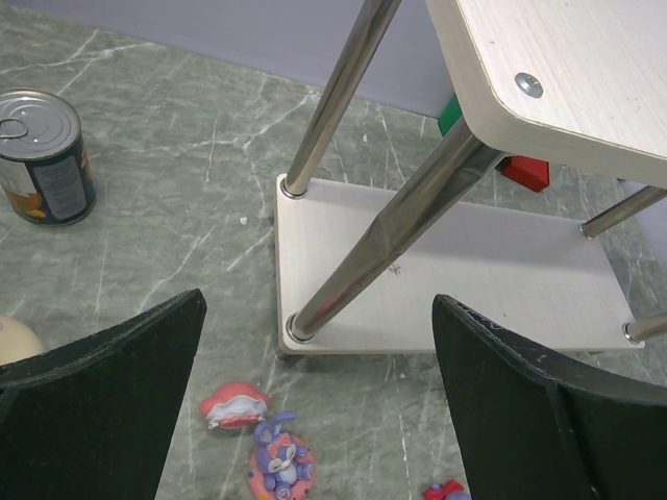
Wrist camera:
Input: Figure out whether the point at <530, 90> or the metal post at <386, 229> is nearer the camera.
Output: the point at <530, 90>
Input: Which sits closer to the camera, the point at <666, 191> or the point at <287, 290>, in this frame?
Output: the point at <287, 290>
Input: Which is closer to the camera if you compare the point at <575, 273> and the point at <420, 288>?
Output: the point at <420, 288>
